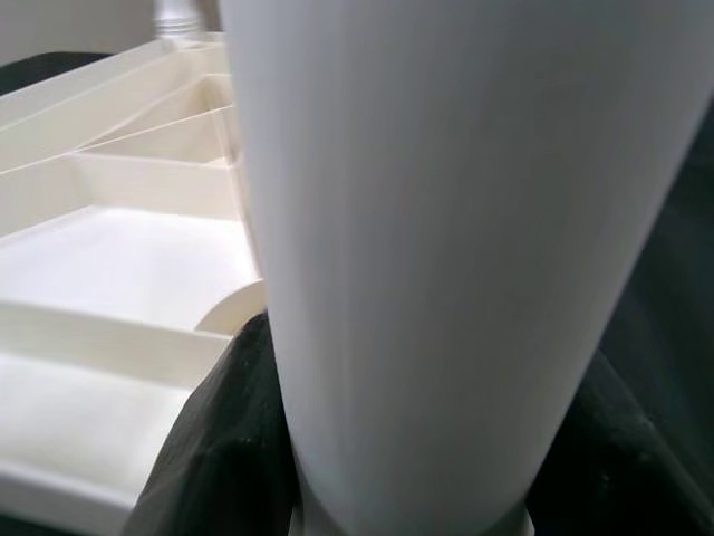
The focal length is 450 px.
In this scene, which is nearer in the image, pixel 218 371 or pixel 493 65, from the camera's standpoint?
pixel 493 65

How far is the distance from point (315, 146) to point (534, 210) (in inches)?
0.98

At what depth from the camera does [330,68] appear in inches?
1.78

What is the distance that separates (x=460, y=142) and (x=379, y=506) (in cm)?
4.6

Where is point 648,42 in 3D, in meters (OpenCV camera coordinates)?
(0.027, -0.020, 0.041)

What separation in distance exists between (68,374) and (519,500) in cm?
17.7

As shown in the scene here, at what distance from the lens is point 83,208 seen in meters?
0.266

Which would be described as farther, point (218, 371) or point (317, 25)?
point (218, 371)

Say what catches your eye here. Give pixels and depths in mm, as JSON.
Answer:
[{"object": "leg", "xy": [445, 225], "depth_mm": 49}]

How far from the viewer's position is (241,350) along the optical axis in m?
0.067

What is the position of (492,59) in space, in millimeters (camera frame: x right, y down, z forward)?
(12, -18, 41)

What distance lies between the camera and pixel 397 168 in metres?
0.047

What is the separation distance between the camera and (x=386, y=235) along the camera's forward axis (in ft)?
0.167

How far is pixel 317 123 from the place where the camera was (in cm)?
4.9

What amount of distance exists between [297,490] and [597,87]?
0.061m

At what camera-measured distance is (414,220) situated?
0.162 feet

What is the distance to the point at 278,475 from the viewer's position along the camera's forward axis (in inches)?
2.31
